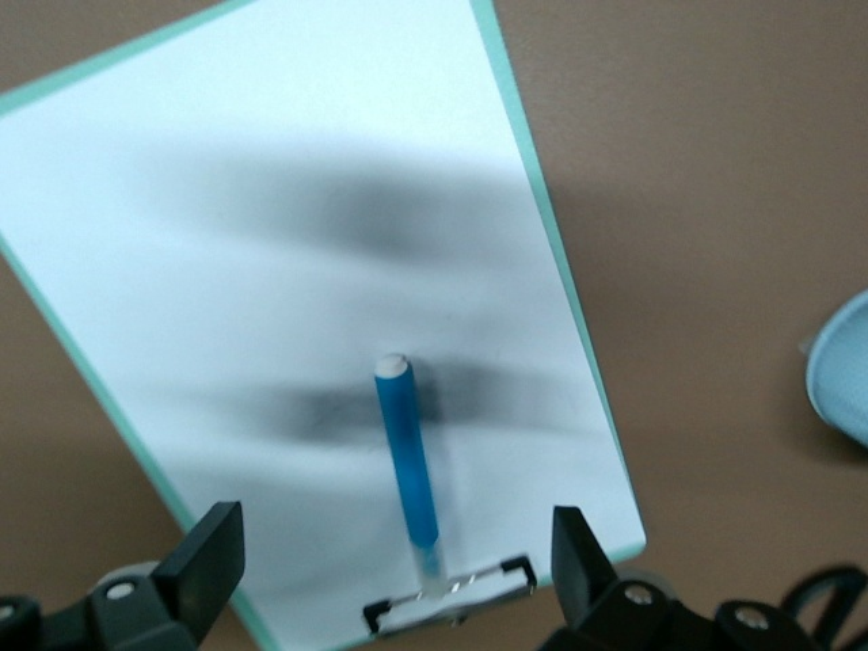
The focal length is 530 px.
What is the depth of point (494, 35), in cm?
20.5
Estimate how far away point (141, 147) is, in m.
0.211
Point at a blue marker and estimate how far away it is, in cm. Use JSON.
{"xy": [408, 456], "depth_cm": 24.6}
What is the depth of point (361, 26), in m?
0.201
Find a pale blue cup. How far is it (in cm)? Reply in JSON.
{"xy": [844, 373], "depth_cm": 23.3}
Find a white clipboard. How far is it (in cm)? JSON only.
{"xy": [300, 257], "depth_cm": 22.7}
